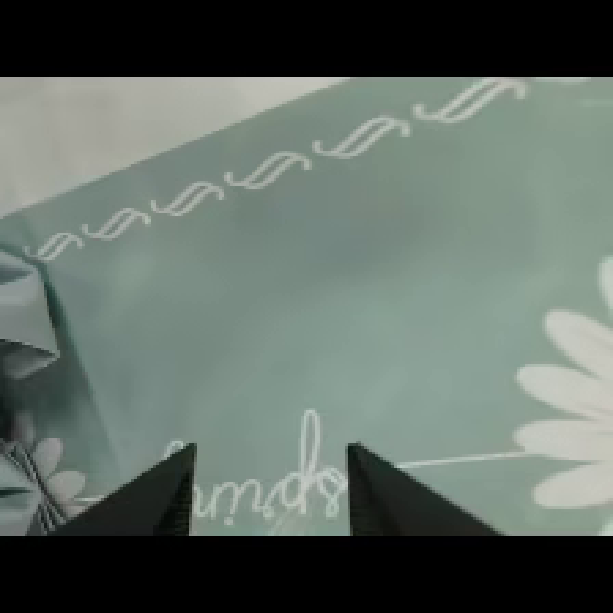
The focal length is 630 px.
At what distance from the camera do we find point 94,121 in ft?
0.841

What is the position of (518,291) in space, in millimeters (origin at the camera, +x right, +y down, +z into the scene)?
(84, -16, 208)

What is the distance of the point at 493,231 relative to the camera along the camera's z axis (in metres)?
0.207

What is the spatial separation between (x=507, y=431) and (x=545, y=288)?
0.052m

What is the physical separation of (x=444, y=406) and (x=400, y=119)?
0.102m

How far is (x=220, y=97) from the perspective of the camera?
0.233 meters

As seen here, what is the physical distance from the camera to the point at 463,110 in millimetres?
202

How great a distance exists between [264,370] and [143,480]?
100mm

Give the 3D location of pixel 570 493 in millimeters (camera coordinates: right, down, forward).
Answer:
(106, 54, 220)

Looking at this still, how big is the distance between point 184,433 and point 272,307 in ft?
0.245

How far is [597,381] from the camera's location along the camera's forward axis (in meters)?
0.206

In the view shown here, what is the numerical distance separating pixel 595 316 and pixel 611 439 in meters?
0.042

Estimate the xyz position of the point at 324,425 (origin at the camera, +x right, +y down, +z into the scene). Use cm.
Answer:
(2.3, 3.4, 25.1)

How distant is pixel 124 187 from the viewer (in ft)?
0.847

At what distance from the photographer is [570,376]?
0.685ft

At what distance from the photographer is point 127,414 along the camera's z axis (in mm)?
289

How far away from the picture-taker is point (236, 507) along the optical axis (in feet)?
0.916

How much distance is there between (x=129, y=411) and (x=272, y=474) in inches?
2.86
